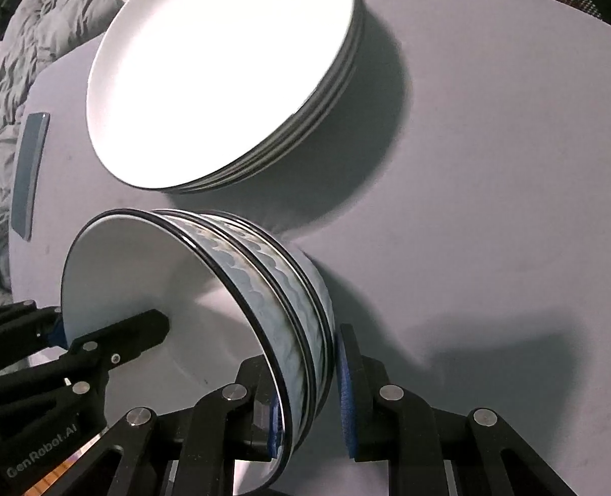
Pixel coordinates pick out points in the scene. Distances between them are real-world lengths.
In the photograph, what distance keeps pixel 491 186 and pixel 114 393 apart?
202mm

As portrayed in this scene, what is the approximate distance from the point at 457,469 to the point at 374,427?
0.084ft

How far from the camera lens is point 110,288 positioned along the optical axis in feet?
0.389

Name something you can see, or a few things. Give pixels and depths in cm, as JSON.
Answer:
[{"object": "grey table", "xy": [522, 181], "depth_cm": 12.5}]

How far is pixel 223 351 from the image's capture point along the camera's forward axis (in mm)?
148

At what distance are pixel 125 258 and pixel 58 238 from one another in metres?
0.200

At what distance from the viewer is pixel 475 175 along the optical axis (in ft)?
0.435

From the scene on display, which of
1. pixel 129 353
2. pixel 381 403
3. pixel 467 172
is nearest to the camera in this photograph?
pixel 381 403

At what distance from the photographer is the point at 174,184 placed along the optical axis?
0.130 metres

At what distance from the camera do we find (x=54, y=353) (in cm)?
23.0

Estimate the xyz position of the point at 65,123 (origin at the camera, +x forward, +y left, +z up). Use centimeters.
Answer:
(23.1, 24.1, 12.7)

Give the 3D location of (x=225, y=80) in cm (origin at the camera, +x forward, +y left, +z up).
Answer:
(16.0, 4.6, 9.7)

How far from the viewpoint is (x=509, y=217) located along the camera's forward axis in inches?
5.05

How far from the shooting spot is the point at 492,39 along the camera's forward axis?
0.122m

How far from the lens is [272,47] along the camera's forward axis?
0.151 meters

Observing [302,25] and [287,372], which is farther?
[302,25]

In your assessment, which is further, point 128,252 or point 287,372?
point 128,252

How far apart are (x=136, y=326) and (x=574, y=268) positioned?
214 millimetres
